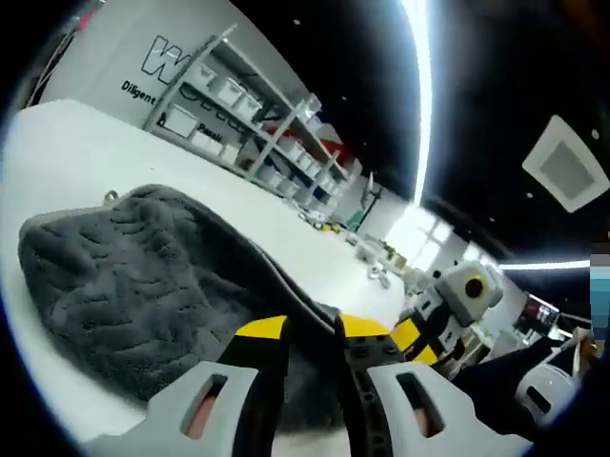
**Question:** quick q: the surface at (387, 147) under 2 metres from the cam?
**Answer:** no

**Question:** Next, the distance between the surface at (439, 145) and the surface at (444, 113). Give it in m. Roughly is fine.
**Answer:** A straight line from the surface at (439, 145) to the surface at (444, 113) would be 0.8 metres long.

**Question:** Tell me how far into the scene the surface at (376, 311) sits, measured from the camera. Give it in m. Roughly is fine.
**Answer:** The surface at (376, 311) is at a depth of 0.4 metres.

